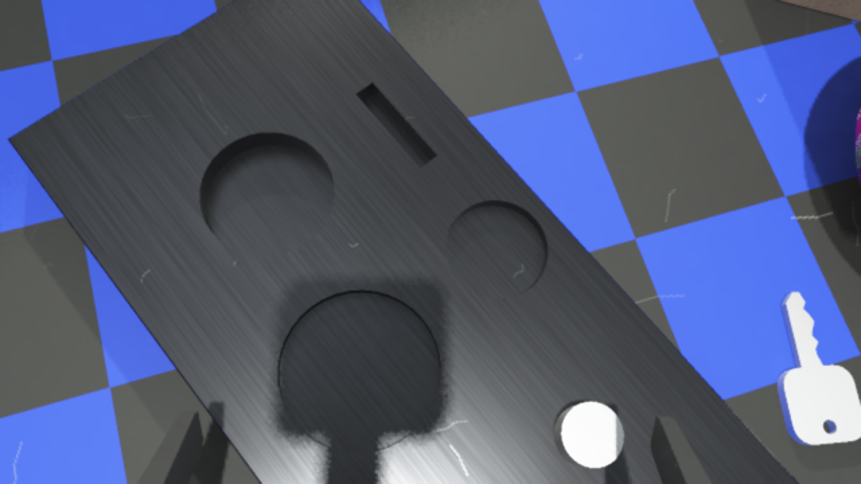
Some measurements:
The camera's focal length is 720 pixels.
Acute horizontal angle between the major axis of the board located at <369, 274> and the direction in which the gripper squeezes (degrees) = 50
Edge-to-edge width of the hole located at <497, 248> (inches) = 1
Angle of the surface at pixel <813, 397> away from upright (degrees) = 90
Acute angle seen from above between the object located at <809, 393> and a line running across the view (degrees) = 85
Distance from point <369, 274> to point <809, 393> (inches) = 5
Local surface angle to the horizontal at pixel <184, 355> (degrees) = 0
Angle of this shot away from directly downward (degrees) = 18
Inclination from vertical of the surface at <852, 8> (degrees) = 0
